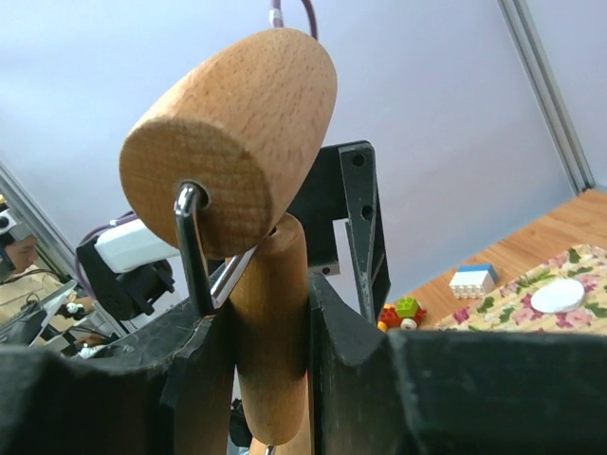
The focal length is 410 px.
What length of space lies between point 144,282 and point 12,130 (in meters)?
0.502

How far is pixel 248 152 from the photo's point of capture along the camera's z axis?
0.067 m

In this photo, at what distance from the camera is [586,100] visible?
763 millimetres

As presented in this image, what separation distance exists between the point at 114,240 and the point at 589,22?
0.792m

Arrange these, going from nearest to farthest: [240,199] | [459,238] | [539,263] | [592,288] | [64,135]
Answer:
[240,199] < [592,288] < [539,263] < [64,135] < [459,238]

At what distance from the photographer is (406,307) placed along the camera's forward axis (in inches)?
30.23

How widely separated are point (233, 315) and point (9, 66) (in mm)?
900

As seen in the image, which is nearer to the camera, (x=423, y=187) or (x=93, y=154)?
(x=93, y=154)

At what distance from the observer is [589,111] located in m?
0.770

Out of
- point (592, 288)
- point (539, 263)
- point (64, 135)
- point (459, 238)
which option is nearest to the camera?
point (592, 288)

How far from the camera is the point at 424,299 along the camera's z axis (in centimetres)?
82.9

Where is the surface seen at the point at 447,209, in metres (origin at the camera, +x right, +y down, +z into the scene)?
(0.313, -0.038, 0.897)

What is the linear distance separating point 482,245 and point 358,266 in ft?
2.563

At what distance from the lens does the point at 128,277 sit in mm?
534

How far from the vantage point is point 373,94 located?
0.818 metres

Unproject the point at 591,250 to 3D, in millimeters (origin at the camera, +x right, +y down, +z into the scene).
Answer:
(477, 38, 685)

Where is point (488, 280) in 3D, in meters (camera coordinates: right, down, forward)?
(0.335, 0.095, 0.746)

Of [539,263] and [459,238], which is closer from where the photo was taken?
[539,263]

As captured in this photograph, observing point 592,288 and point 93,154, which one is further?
point 93,154

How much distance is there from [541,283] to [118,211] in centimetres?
80.9

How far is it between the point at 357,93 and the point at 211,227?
2.607 feet

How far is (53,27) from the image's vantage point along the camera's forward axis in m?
0.732

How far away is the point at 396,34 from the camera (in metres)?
0.788
